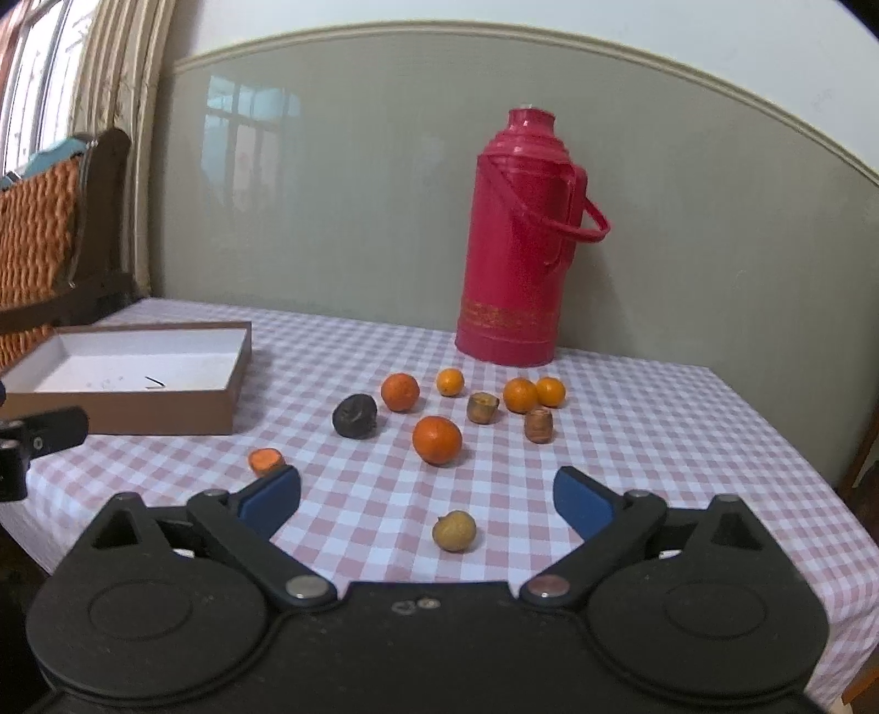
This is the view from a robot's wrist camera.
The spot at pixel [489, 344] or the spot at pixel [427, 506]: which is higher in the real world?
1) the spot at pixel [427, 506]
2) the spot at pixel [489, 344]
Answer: 2)
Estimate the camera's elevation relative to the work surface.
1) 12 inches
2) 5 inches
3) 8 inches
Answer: 3)
